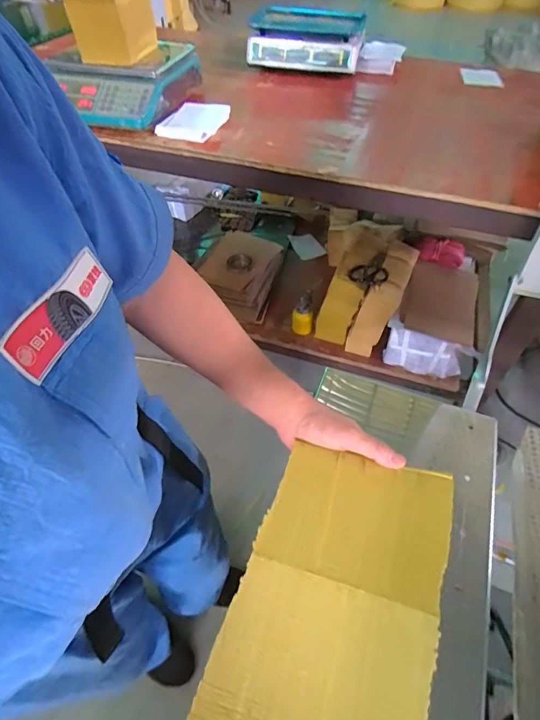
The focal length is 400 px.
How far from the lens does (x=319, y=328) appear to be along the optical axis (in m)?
1.15

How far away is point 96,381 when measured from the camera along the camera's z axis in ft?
0.72

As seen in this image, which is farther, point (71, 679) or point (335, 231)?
point (335, 231)

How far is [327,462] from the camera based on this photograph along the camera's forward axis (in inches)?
16.21

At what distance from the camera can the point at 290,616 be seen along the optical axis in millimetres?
337

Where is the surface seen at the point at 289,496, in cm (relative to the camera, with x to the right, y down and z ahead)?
(1.9, 13.1, 39.3)

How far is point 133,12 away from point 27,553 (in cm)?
103.8

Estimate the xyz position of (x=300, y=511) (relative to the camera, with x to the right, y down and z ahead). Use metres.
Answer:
(0.030, 0.143, 0.386)

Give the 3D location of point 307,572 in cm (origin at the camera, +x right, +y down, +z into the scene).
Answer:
(3.3, 18.1, 35.1)

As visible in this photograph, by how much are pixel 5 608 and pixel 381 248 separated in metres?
1.13

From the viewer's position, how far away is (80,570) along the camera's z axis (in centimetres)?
21.9

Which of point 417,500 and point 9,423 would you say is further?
point 417,500

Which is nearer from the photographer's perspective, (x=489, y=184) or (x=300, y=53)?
(x=489, y=184)

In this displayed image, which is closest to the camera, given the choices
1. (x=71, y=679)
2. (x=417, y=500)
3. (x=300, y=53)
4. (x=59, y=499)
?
(x=59, y=499)

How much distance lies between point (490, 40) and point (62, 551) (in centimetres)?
273.0

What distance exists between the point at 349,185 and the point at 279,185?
0.474 ft

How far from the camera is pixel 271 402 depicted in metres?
0.42

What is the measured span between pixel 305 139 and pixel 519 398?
4.382 feet

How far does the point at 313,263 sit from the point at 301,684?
124.8 cm

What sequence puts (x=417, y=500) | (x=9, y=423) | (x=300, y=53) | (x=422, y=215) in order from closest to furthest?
(x=9, y=423)
(x=417, y=500)
(x=422, y=215)
(x=300, y=53)

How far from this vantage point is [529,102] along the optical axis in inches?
39.43

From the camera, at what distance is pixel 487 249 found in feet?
3.59

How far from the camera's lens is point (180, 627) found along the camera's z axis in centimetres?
106.1
